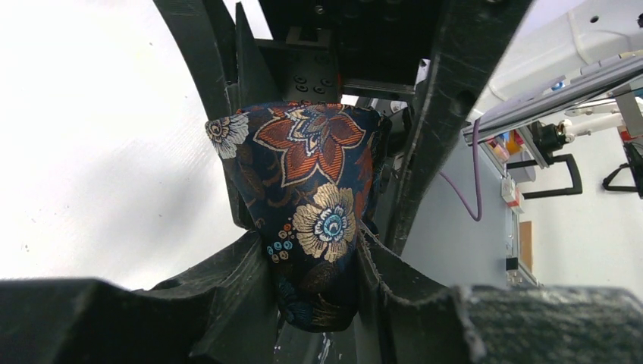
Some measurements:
pixel 50,64 distance from lens - 268 mm
lens-to-pixel 12,224 distance - 227 mm
camera range to pixel 206,173 - 334 mm
pixel 38,232 distance to camera - 234 mm
distance from camera to pixel 342,202 - 105 mm
viewer distance to pixel 87,104 - 278 mm
